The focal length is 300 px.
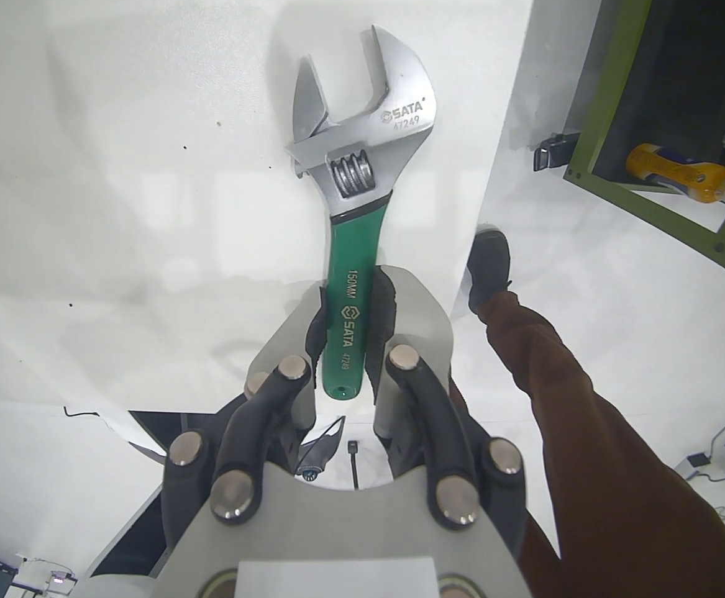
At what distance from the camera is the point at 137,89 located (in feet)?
0.273

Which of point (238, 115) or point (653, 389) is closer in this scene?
point (238, 115)

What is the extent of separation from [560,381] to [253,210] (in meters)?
0.600

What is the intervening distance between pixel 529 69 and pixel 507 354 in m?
0.593

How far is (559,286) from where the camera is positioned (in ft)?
2.948

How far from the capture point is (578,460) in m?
0.421

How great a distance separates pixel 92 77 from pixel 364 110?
0.276ft

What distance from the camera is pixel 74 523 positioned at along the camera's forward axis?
1.820 meters

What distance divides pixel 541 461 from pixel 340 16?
1953 mm

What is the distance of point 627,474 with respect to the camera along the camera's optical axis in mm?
368

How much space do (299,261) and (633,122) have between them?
0.745 metres

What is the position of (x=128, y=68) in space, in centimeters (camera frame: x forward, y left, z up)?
(8.0, 7.0, 6.9)

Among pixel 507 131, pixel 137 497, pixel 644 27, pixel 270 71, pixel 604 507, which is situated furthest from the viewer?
pixel 137 497

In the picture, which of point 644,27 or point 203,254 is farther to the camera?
point 644,27

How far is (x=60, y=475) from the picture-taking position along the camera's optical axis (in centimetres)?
150.7

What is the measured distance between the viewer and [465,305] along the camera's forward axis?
3.060ft

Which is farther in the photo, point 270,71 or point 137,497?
point 137,497

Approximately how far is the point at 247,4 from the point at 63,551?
395.5cm

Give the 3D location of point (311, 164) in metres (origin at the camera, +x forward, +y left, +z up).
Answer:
(0.092, 0.017, 0.042)

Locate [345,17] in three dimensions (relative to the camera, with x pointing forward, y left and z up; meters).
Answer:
(0.076, 0.005, 0.077)

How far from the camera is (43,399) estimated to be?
0.577 ft

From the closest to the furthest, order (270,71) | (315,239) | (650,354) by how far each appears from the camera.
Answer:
(270,71) → (315,239) → (650,354)

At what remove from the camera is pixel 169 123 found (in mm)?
90
